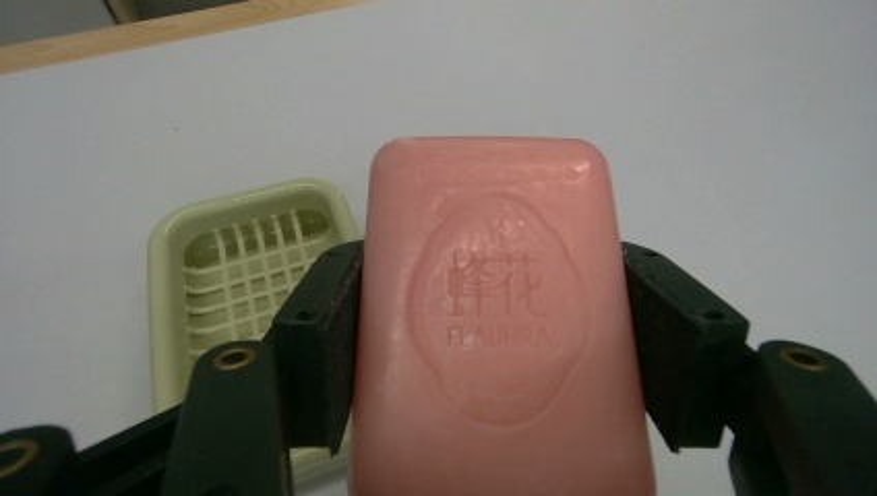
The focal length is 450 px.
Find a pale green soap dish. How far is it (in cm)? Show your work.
Location: (249, 269)
Endpoints: (150, 327), (330, 184)
Apparent size = sqrt((330 - 150)^2 + (327 - 184)^2) = 230 px
True size: about 9.3 cm
Depth = focal length * true size / apparent size = 450 * 9.3 / 230 = 18.2 cm
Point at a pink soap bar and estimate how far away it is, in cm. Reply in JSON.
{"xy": [497, 311], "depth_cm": 7.9}
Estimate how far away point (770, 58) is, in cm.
33.8
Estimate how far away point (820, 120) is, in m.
0.302
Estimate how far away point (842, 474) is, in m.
0.047
